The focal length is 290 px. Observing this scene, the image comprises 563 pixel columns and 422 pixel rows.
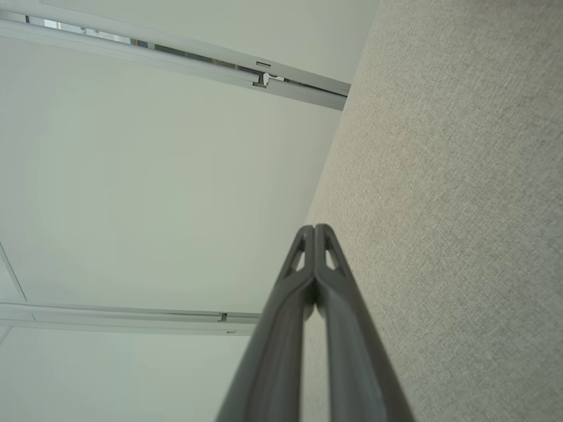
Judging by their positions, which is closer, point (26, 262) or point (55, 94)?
point (55, 94)

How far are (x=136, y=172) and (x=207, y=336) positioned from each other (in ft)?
2.519

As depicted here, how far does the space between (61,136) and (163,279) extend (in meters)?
0.612

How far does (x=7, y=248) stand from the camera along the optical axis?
1048 millimetres

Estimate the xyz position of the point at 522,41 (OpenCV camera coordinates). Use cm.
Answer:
(13.6, -9.6, 14.8)

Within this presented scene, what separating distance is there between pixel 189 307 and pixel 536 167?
134.4 centimetres

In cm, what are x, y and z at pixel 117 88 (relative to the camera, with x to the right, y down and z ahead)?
(-41.4, -31.0, 75.3)

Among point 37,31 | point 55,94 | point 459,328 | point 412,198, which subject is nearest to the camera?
point 459,328

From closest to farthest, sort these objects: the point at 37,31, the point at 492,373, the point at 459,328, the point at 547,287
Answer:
the point at 547,287 → the point at 492,373 → the point at 459,328 → the point at 37,31

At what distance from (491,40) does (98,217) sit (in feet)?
3.626

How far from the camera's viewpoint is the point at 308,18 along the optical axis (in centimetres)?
66.9

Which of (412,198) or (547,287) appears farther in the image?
(412,198)

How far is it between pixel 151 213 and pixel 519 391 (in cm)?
101.3

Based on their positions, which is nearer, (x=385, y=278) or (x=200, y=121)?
(x=385, y=278)

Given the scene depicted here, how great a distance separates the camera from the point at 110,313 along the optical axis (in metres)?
1.259

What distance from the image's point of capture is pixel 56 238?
102.9 centimetres

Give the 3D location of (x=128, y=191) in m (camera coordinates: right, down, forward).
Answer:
(-0.474, -0.061, 0.933)

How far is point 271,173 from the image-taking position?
0.914 meters

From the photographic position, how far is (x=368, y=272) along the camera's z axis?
279 millimetres

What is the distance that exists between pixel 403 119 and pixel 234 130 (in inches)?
25.22

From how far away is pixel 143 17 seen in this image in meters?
0.662

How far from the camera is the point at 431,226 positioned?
204 millimetres

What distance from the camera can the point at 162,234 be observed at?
104.2cm
